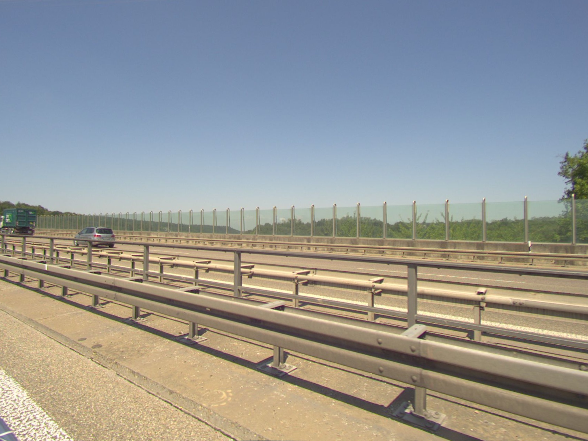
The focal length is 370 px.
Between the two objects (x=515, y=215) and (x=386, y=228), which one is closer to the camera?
(x=515, y=215)

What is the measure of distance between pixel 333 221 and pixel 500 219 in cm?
1079

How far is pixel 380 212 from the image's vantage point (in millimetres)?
25937

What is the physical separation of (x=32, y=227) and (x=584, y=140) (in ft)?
198

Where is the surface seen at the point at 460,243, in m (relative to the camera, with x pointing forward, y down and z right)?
(22.71, 1.33, 9.86)

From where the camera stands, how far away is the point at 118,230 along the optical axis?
24893mm

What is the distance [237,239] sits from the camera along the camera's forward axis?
34131mm

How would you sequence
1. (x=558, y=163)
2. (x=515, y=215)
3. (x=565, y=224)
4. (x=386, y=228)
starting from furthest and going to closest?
(x=558, y=163) → (x=386, y=228) → (x=515, y=215) → (x=565, y=224)

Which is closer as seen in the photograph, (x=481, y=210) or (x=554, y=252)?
(x=554, y=252)

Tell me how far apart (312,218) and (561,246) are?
15602mm

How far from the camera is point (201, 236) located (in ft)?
123

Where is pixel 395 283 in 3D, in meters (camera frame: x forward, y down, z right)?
(11.13, 1.80, 2.98)

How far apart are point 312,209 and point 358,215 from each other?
4058mm

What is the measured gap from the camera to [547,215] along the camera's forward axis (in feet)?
66.9

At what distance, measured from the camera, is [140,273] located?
37.8 ft

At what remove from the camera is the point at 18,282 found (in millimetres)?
8479

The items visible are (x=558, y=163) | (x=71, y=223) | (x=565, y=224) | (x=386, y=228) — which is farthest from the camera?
(x=71, y=223)

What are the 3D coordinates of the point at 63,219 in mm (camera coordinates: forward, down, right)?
(60734, -138, -40028)

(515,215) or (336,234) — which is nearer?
(515,215)

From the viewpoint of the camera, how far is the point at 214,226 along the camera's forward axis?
1430 inches

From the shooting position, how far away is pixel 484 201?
72.9 feet

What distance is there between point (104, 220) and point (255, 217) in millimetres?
29971

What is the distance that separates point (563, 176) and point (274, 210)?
32266mm
